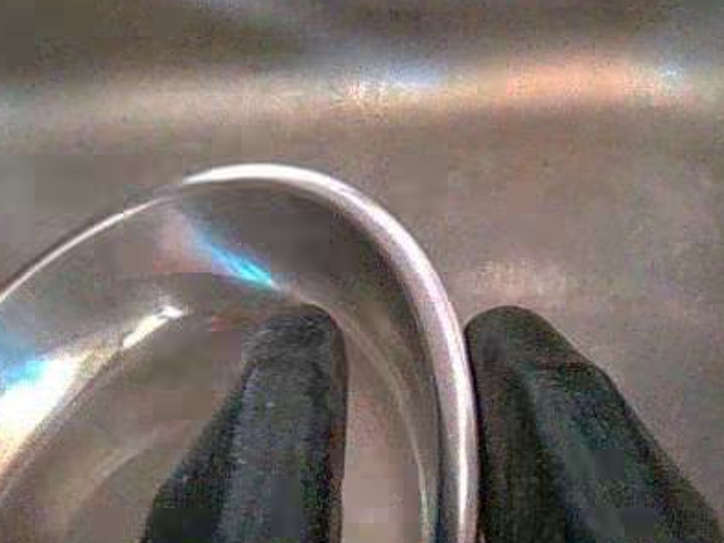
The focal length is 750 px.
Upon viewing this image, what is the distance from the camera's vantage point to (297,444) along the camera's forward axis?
68mm

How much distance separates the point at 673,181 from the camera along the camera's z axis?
244 mm

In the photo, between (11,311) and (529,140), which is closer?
(11,311)

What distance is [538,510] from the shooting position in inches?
2.66

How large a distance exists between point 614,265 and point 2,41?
225 mm

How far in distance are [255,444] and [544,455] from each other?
27mm

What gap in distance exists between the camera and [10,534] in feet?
0.56

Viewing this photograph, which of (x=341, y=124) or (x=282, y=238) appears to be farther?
(x=341, y=124)

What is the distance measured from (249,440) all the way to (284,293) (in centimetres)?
9.1

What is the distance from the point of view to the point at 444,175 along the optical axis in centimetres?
26.0

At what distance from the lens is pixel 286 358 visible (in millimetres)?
81

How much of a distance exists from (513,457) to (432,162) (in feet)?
0.65

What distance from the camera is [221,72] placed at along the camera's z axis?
0.27 metres

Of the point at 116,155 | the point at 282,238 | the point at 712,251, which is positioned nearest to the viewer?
the point at 282,238

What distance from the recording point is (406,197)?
25.9 centimetres

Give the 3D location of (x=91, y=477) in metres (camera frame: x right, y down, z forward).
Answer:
(-0.066, 0.050, 0.173)

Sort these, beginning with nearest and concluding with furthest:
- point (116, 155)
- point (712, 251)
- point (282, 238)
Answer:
point (282, 238) < point (712, 251) < point (116, 155)

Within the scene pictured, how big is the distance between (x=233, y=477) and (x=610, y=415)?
0.04 metres

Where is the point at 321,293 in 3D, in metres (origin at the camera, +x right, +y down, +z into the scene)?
(-0.009, 0.004, 0.148)

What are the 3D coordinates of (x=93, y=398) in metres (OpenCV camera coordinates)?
(-0.068, 0.032, 0.181)

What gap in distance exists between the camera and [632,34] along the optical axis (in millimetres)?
239

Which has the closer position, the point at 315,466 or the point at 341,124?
the point at 315,466

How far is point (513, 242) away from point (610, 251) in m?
0.03
